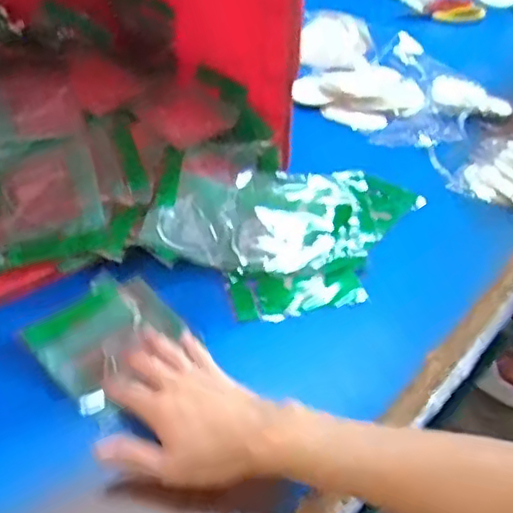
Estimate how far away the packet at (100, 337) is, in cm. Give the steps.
Edge pixels: (51, 378), (154, 291)
Physical size ≈ 12.8 cm
Size in pixels = sqrt((154 - 51)^2 + (378 - 291)^2) = 135 px
Focal length ≈ 650 px
Distance from the camera = focal length * physical size / size in pixels = 650 * 12.8 / 135 = 61.6 cm
